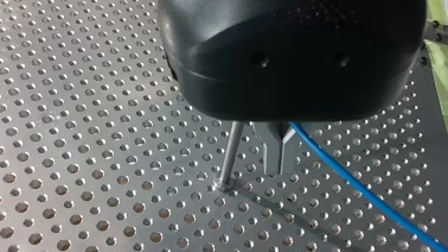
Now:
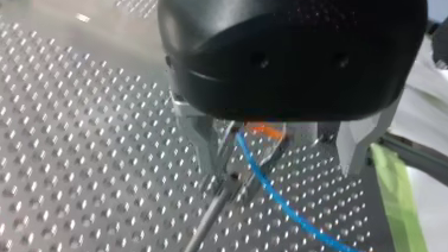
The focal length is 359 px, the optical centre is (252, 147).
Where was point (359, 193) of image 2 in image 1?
[411, 95]
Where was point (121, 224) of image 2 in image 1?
[169, 143]
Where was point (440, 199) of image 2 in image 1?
out of view
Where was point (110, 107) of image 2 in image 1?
[148, 39]
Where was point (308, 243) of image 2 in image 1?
[353, 148]
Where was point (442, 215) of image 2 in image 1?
out of view
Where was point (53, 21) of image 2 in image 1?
out of view
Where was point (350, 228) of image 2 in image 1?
[399, 131]
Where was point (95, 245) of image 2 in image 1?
[149, 162]
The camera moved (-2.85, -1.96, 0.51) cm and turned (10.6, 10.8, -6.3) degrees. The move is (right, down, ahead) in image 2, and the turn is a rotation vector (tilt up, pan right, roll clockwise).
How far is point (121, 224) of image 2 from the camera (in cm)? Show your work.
Match in image 1: (169, 143)
Lens distortion: small
Corrected for the turn = (169, 143) rotated by (-10.6, -10.8, 6.3) degrees = (89, 198)
Parallax in x = 89 - 121 = -32 px
Pixels from centre = 89 - 252 = -163 px
Depth = (focal length * move right - pixels from centre * move ahead) / parallax = (359 * (-2.85) - (-163) * 0.51) / (-32) = (-1023.15 - (-83.13)) / (-32) = -940.02 / (-32) = 29.4 cm
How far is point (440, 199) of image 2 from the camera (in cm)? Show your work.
Match in image 1: out of view, so can't triangulate
Depth by eye ≈ 50.7 cm
